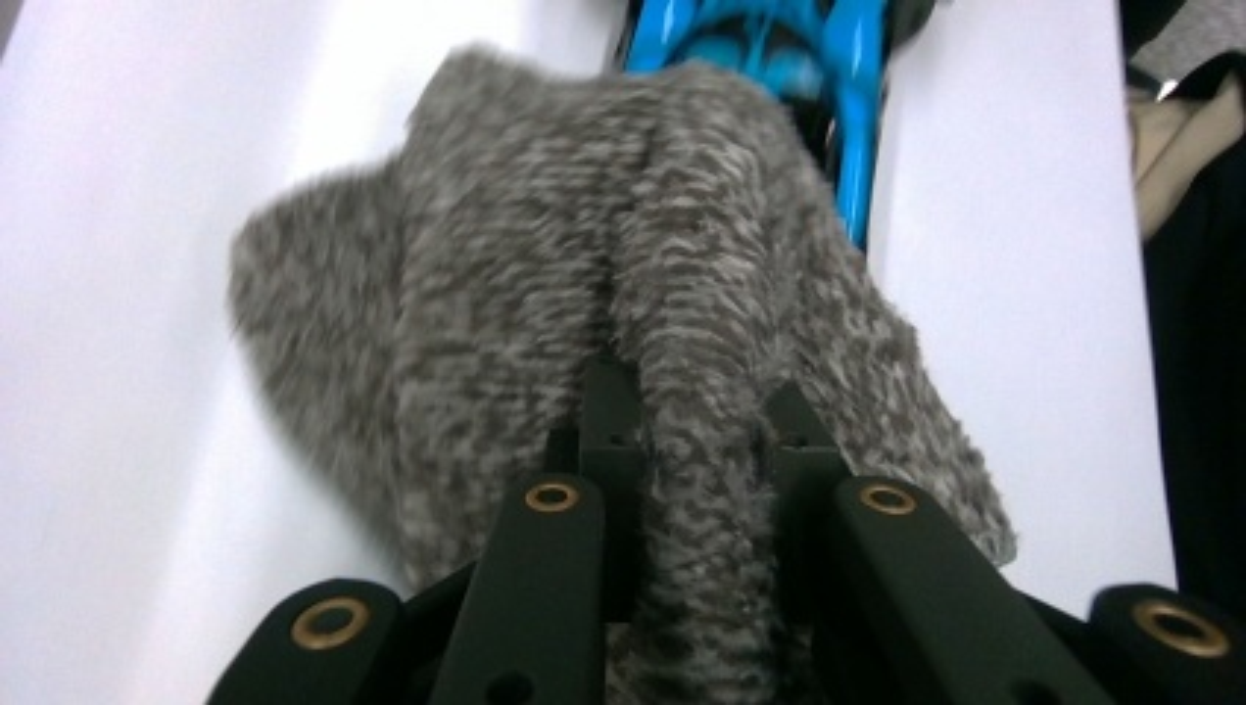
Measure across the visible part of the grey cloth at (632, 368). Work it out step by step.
Physical size ≈ 11.6 cm
Endpoints: (374, 528), (843, 238)
Apparent size = √((843 - 374)² + (528 - 238)²) = 551 px
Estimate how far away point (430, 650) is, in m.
0.07
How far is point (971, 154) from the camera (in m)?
0.18
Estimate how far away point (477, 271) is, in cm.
11.9
